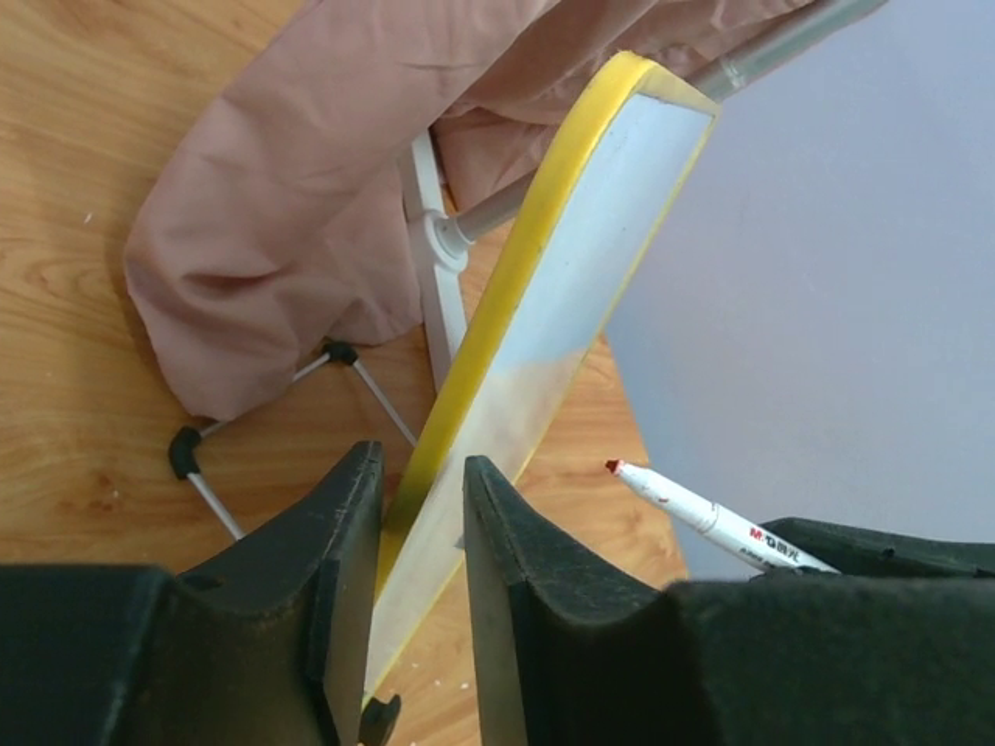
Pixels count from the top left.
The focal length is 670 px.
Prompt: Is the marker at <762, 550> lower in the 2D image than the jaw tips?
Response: Yes.

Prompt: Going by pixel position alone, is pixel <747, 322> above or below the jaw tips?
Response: In the 2D image, pixel <747, 322> is above the jaw tips.

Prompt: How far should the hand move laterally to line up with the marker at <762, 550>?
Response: Maybe 8.9cm right.

